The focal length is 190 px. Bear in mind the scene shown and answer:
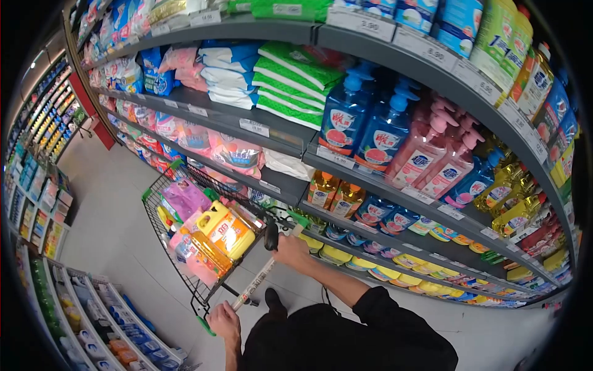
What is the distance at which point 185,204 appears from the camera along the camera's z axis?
0.837 m

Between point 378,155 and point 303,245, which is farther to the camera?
point 303,245

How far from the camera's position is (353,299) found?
1.292ft

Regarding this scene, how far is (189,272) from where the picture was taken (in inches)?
26.00

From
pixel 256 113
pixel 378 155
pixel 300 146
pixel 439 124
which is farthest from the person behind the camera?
pixel 256 113

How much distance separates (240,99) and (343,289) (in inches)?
25.33

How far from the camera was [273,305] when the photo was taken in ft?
3.910

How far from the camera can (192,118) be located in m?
0.597

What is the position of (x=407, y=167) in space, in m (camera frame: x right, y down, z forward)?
(0.254, -0.034, 0.387)

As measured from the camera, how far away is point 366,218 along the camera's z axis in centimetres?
68.9

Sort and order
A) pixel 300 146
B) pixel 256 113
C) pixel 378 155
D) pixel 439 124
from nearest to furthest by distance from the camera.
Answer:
pixel 439 124 → pixel 378 155 → pixel 300 146 → pixel 256 113

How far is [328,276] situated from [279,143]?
38.2cm

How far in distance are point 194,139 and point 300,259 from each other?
687mm

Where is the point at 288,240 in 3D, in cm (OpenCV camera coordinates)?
(-2.8, 16.7, 53.2)

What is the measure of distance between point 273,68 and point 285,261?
0.527 metres

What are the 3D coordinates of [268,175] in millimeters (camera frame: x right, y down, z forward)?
(-130, -30, 850)

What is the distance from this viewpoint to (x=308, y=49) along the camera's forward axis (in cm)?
43.5

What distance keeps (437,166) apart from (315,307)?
0.687 metres

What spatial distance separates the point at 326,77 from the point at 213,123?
0.386 metres

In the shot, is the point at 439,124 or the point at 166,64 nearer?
the point at 439,124

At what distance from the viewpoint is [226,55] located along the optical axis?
1.379ft

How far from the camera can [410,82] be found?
13.05 inches
